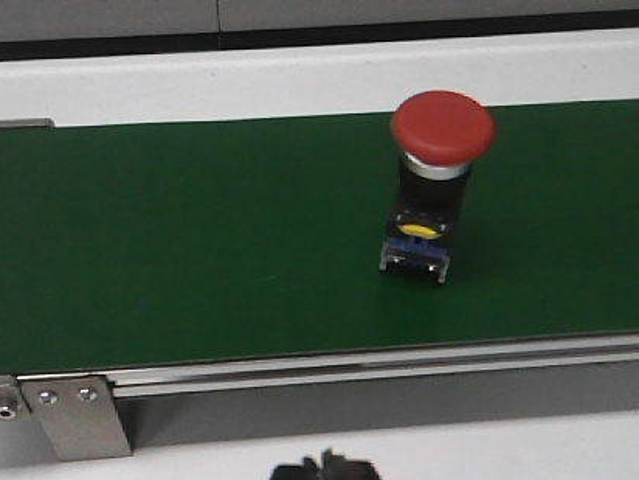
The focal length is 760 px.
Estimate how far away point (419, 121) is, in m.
0.286
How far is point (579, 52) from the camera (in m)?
0.553
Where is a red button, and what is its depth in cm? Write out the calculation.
Location: (442, 128)
Edges: (393, 128), (495, 128)
Size in the image = 495 − 393 = 102 px
Physical size ≈ 3.8 cm
Distance = focal length × physical size / size in the image = 760 × 3.8 / 102 = 28.3 cm
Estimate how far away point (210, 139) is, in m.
0.388
